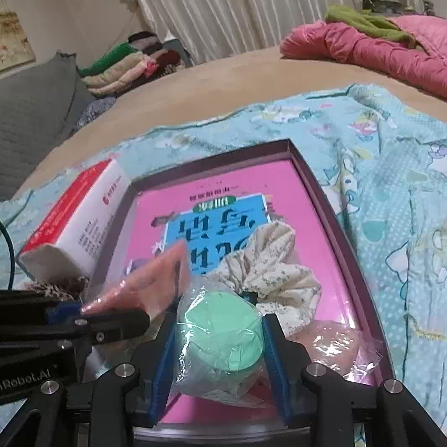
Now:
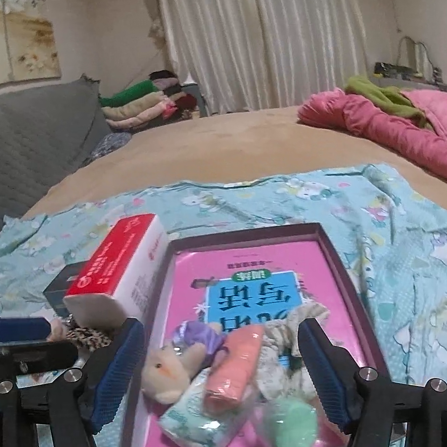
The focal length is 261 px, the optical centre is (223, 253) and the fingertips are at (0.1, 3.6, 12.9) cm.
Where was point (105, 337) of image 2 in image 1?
[59, 290]
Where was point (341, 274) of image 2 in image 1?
[315, 191]
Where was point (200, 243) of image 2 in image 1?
[162, 179]
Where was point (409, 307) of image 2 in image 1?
[405, 226]
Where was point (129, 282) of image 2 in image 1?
[77, 228]
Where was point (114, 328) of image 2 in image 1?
[68, 279]
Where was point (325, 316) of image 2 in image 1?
[290, 238]
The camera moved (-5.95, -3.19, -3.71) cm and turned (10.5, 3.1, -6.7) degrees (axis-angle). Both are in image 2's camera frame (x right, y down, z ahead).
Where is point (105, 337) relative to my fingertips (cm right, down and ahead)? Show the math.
In image 1: (59, 290)
Lens distortion: too large to triangulate
Depth by eye ~ 23.5 cm
Right of the camera ~ -12.0 cm
Down from the camera ~ 8.5 cm
From the fingertips = (right, down, depth) - fingertips = (-12.0, 8.5, 23.5) - (0.1, 3.6, 12.9) = (-12.1, 4.9, 10.6) cm
If I closed now, would that point be between the fingertips? no
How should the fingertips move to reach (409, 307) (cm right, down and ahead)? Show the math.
In image 1: (405, 226)
Lens distortion: too large to triangulate
Depth by eye ~ 23.8 cm
Right of the camera ~ 21.3 cm
Down from the camera ~ 6.3 cm
From the fingertips = (right, down, depth) - fingertips = (21.3, 6.3, 23.8) - (0.1, 3.6, 12.9) = (21.2, 2.7, 10.9) cm
If I closed now, would that point be between the fingertips? no
